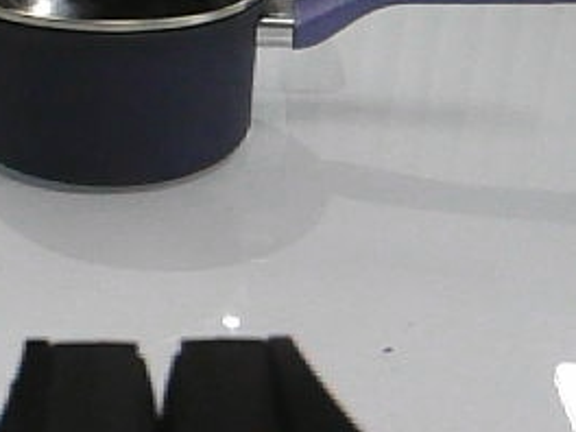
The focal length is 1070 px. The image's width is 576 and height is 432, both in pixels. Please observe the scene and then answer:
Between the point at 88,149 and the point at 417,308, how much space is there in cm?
17.2

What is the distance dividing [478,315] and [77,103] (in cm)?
20.5

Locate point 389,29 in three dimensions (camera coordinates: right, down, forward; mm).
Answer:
(72, -134, 778)

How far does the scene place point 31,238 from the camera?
489 millimetres

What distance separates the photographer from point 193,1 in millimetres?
537

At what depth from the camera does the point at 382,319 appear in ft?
1.518

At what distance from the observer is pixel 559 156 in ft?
2.035

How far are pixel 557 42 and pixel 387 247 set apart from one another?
0.329 metres

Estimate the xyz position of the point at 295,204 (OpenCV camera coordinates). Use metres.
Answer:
(0.004, -0.006, 0.543)

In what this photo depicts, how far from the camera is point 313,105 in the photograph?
0.648m

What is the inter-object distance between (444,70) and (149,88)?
268 millimetres

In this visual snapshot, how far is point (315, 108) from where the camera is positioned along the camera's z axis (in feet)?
2.117

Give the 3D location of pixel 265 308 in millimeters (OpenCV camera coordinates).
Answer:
(-10, 39, 461)

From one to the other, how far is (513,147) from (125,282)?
260mm

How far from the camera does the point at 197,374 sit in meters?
0.109

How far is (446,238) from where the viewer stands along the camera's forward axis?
0.528 m

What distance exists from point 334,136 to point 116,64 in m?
0.161

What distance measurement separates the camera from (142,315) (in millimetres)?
447
